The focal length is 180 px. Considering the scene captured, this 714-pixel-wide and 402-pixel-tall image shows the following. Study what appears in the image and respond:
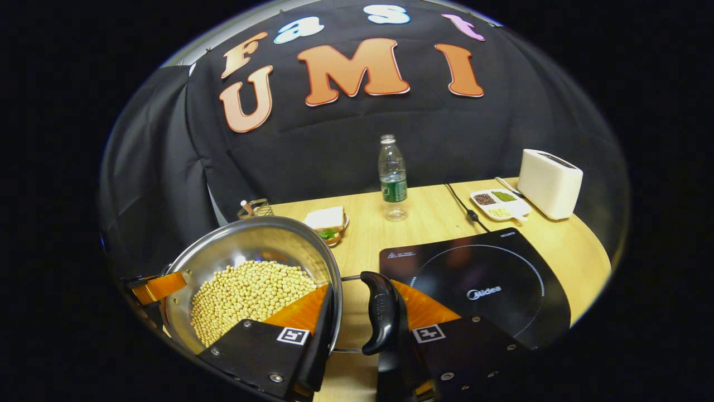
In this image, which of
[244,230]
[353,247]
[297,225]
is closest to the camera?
[297,225]

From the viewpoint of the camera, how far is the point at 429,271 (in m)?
0.231

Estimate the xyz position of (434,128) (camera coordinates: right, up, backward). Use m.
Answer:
(0.272, 0.311, -0.532)

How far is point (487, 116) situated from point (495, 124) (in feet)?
0.186

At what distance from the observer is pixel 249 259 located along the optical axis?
9.01 inches

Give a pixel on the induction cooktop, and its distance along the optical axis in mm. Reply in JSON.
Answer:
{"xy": [479, 285], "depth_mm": 180}

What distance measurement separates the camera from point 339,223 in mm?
404

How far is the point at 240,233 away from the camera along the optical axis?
8.79 inches

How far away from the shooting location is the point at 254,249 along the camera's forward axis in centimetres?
22.9

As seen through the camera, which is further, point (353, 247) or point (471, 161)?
point (471, 161)

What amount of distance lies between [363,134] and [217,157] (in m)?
0.683

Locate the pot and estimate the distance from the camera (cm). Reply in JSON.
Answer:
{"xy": [251, 245], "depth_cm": 22.8}

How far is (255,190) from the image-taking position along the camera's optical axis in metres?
0.703

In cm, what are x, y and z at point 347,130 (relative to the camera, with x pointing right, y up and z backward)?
(-3.3, 29.1, -56.2)

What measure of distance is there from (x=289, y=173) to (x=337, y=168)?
196mm

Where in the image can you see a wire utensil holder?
[254,208]

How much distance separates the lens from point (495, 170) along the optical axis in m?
0.585

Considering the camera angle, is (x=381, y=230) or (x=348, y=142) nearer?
(x=381, y=230)

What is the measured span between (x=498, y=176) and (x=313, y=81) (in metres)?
0.870

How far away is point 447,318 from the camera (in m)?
0.068
